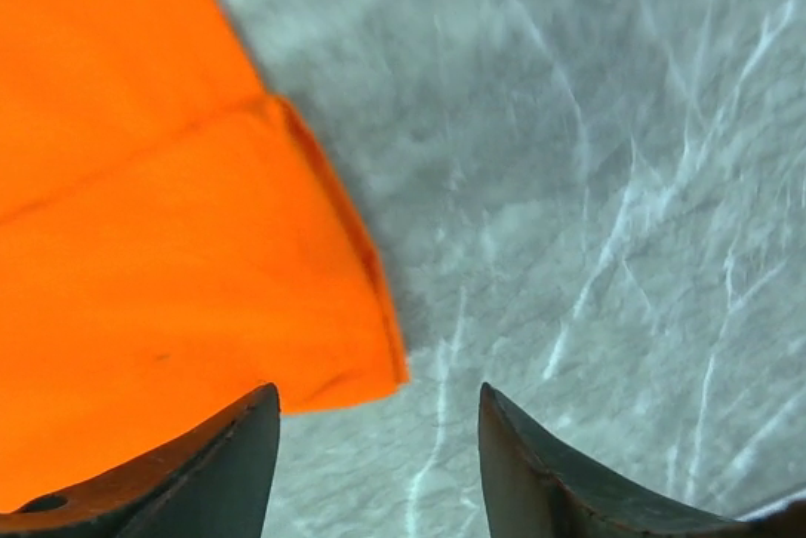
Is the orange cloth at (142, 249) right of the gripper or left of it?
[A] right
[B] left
B
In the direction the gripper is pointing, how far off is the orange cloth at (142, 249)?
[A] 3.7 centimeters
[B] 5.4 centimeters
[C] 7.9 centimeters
B
